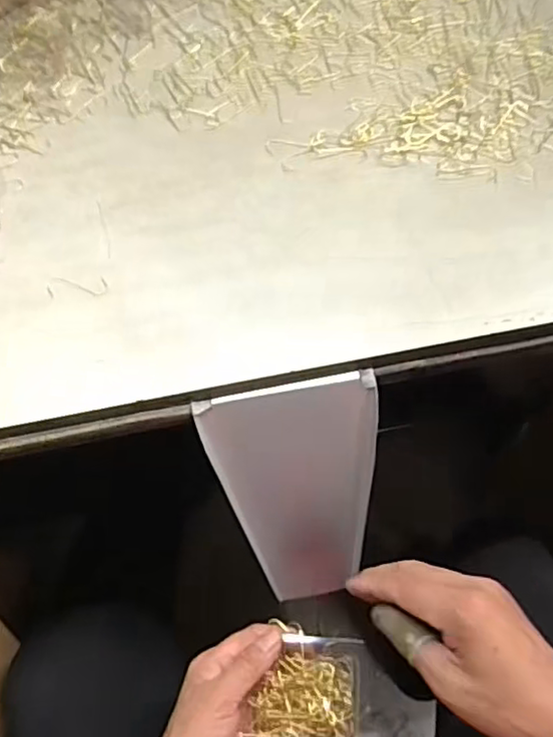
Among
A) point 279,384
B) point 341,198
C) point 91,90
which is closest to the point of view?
point 279,384

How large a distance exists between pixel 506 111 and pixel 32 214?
0.366 metres

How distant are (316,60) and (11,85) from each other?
25.0 cm

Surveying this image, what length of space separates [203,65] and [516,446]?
0.614m

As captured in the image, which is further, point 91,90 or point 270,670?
point 91,90

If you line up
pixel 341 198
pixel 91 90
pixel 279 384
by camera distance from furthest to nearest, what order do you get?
pixel 91 90 > pixel 341 198 > pixel 279 384

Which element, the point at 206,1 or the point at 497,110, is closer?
the point at 497,110

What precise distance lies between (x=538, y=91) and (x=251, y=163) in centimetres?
23.4

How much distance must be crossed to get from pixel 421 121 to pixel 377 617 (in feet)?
1.173

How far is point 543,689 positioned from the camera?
0.319 meters

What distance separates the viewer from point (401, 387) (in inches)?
45.01

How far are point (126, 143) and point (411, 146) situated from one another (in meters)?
0.217

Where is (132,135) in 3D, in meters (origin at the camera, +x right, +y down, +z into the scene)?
(-0.112, -0.181, 0.481)

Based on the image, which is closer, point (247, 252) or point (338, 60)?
point (247, 252)

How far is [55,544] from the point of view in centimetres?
62.9

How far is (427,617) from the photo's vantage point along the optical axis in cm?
34.4

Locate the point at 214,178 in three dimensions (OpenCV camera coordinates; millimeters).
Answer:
(-46, -141, 461)

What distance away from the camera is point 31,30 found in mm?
531

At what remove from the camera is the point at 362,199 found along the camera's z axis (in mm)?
448

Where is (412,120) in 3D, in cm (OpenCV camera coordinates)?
(10.4, -19.0, 47.7)

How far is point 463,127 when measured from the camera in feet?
1.553

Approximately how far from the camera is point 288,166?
0.463m

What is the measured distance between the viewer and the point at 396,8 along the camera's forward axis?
53.2 centimetres
